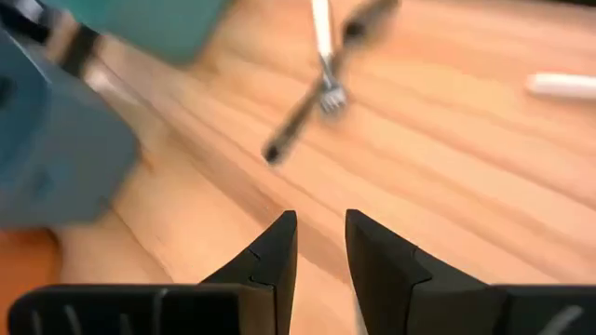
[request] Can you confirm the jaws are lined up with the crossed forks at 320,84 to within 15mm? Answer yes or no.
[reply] no
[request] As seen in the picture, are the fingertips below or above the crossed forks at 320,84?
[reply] below
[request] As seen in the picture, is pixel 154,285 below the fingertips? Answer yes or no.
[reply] yes
